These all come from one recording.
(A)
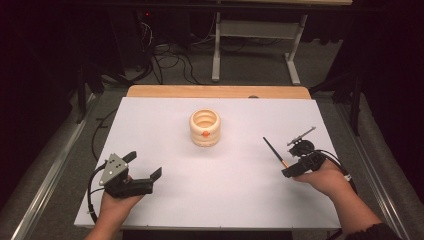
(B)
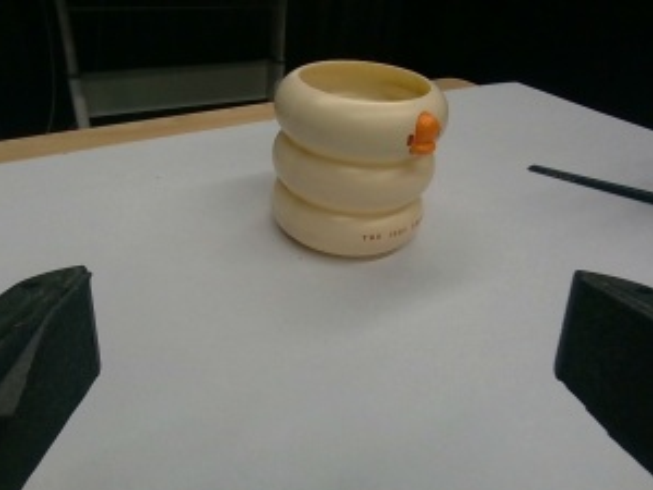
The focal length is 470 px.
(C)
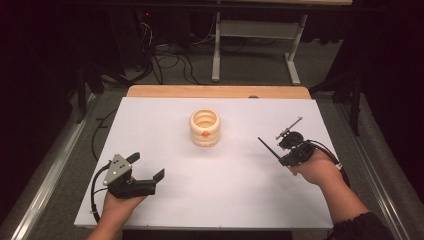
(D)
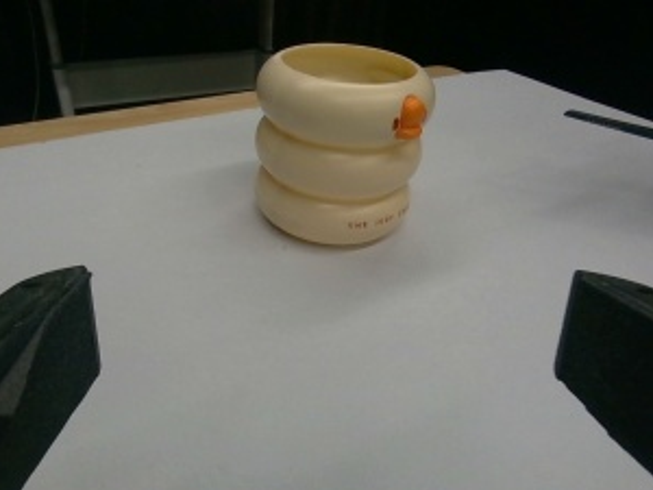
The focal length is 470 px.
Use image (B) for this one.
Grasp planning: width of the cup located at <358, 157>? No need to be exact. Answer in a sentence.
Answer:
The span of the cup located at <358, 157> from edge to edge is 10 cm.
